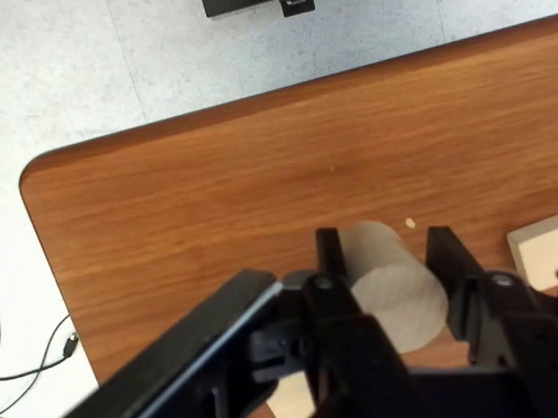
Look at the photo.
**Question:** Where in the image can you see the long cylindrical block?
**Answer:** (x=394, y=293)

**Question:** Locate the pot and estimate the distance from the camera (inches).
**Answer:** can't see any pot

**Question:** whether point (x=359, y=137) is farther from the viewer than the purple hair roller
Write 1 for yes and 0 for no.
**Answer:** not in frame

